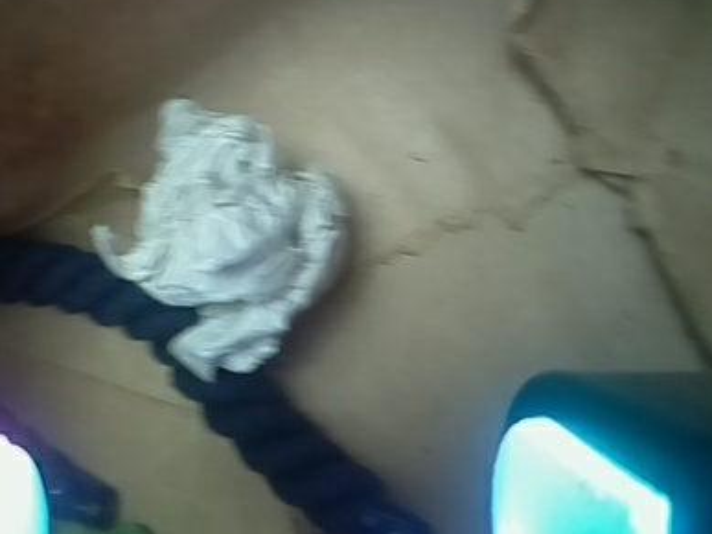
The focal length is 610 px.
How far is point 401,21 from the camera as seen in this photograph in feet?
0.585

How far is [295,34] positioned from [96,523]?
0.501ft

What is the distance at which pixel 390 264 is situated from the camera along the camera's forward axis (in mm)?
171

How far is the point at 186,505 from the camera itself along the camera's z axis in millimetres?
165

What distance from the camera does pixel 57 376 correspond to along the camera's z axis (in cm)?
17.1

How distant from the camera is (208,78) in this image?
183 mm

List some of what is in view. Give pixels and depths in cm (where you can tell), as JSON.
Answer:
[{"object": "dark blue rope", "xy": [247, 413]}, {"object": "bag", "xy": [503, 231], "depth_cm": 16.9}]

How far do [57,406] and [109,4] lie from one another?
0.116 m

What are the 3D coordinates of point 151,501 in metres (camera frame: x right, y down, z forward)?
(-0.056, 0.066, 0.166)

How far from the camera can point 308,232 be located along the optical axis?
0.133 metres

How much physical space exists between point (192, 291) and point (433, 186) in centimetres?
7.8

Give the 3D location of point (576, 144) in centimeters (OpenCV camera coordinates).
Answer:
(5.8, -3.2, 16.7)

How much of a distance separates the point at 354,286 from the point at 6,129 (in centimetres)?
10.7

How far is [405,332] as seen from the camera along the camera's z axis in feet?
0.552

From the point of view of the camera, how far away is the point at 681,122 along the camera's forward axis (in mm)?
164
